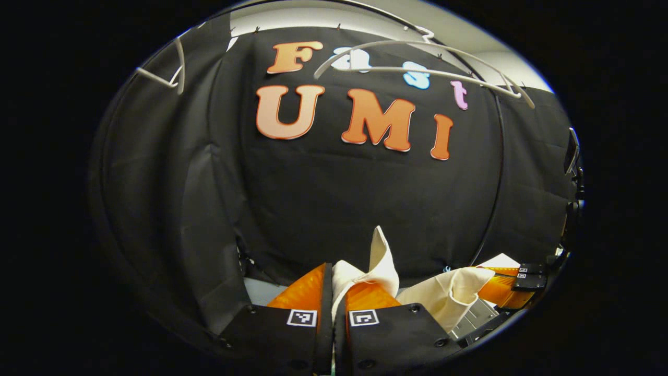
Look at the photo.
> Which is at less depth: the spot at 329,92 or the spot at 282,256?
The spot at 329,92.
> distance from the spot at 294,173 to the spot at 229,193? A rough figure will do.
15 inches.
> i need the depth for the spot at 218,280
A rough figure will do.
22 inches.
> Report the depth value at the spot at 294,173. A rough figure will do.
31 inches.
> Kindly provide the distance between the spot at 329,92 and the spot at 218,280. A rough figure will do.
46 inches.
